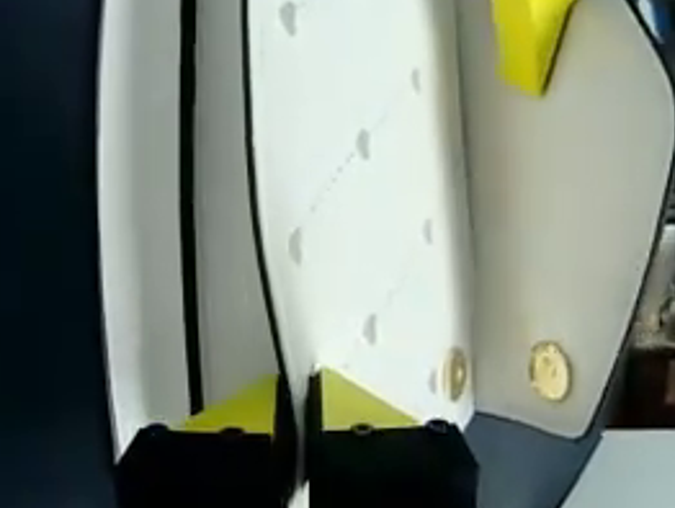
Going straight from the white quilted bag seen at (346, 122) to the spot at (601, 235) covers 84 mm.
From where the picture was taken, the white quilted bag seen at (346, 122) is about 129 mm away.
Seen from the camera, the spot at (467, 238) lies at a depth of 187 mm.
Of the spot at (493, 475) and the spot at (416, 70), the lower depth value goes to the spot at (416, 70).
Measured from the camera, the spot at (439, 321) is 170 mm away.
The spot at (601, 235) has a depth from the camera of 149 mm.
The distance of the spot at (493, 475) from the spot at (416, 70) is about 280 mm.
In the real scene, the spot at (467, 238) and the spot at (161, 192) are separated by 105 mm, point to point.
